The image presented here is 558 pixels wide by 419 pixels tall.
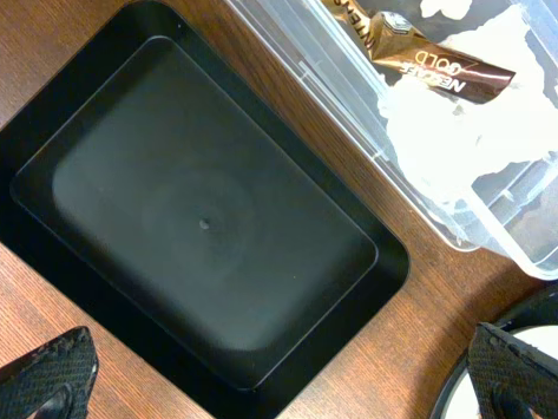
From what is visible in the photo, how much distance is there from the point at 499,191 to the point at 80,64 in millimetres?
338

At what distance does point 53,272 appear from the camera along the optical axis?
10.61 inches

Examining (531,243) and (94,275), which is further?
(94,275)

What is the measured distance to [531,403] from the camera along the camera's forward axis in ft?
0.235

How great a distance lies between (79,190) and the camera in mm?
288

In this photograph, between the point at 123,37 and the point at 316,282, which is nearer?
the point at 123,37

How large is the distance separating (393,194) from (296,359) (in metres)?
0.157

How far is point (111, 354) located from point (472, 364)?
11.31 inches

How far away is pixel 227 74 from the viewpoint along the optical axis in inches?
11.01

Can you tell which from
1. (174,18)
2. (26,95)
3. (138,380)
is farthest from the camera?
(138,380)

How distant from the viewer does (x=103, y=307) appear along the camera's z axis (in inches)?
11.07

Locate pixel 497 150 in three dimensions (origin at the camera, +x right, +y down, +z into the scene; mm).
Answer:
(177, -48, 306)

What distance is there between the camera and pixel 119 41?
265mm

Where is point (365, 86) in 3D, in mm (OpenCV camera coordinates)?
(49, -70, 219)

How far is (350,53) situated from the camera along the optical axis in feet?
0.664

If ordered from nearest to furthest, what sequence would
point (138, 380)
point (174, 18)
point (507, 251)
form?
point (507, 251) → point (174, 18) → point (138, 380)

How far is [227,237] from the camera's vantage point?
304mm

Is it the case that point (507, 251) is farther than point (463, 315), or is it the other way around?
point (463, 315)

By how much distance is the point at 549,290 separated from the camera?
13.06 inches

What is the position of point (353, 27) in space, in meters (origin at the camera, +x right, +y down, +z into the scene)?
(0.056, -0.137, 0.287)

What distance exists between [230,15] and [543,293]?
35.1 centimetres

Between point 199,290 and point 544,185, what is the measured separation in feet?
0.991

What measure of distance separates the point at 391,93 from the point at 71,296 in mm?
242
